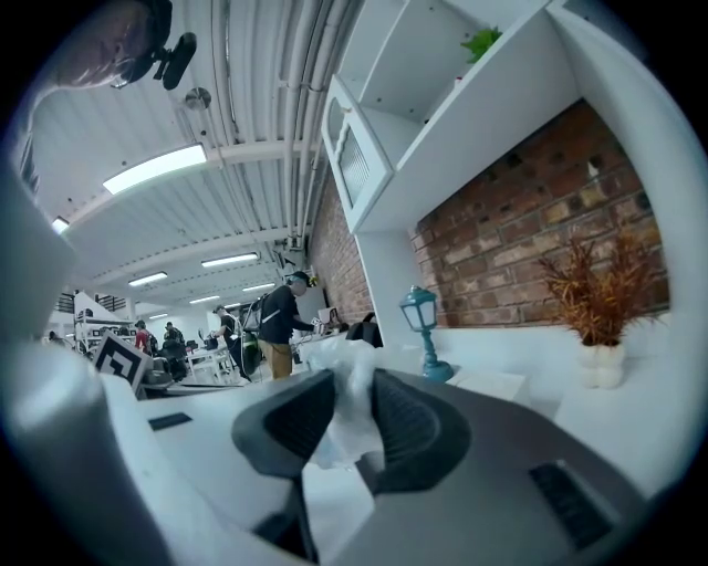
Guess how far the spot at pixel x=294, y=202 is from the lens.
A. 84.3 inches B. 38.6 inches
A.
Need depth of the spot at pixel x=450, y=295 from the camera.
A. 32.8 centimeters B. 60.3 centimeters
B.
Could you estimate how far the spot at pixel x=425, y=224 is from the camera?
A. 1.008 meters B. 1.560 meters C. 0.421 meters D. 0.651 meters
D.
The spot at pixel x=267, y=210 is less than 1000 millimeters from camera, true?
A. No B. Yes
A.
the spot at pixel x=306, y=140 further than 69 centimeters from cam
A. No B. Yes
B.
